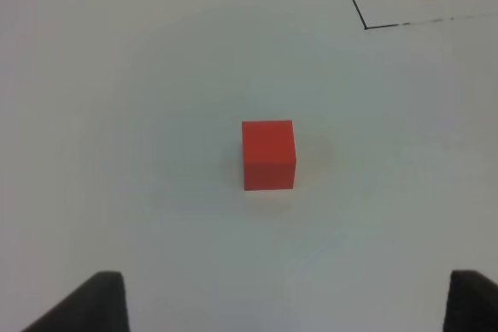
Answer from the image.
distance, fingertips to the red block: 26.6 cm
